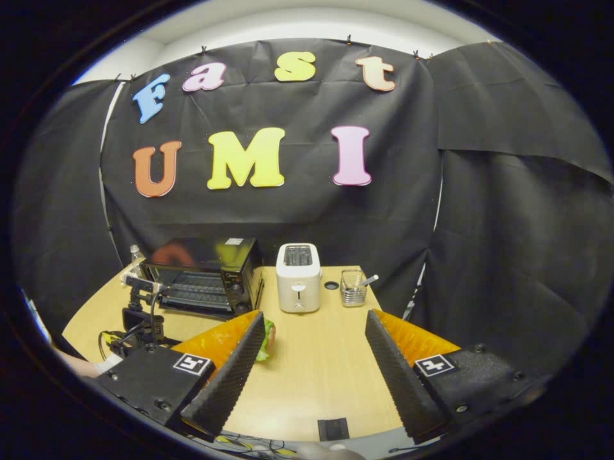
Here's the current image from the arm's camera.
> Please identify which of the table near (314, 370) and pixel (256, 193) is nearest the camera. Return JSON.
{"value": "table near (314, 370)"}
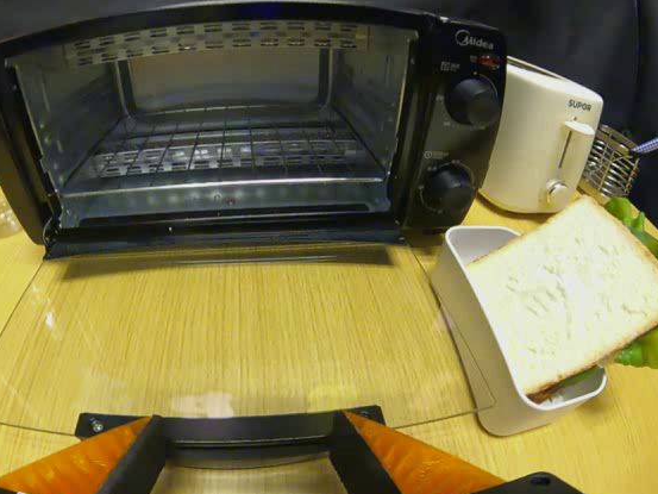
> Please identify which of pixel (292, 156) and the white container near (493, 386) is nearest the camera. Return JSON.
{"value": "white container near (493, 386)"}
